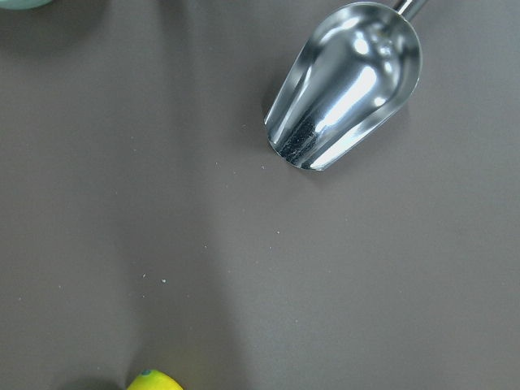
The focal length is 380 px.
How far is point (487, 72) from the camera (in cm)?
35.3
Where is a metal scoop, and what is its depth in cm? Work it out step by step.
Position in the image: (345, 85)
Edges: (305, 43), (397, 111)
Apparent span = √((397 − 305)² + (111 − 43)²) = 114 px
True span ≈ 10.0 cm
Distance = focal length × true span / apparent span = 380 × 10.0 / 114 = 33.3 cm
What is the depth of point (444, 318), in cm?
36.2
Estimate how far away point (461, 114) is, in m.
0.355
